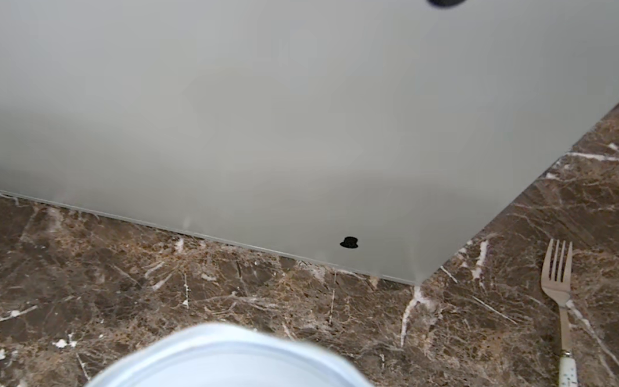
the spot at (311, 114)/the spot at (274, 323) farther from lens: The spot at (274, 323).
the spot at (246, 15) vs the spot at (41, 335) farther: The spot at (41, 335).
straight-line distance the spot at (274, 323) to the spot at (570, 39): 0.286 metres.
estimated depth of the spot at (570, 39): 0.156 metres.
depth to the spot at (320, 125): 0.210 metres.
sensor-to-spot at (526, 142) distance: 0.199 metres.
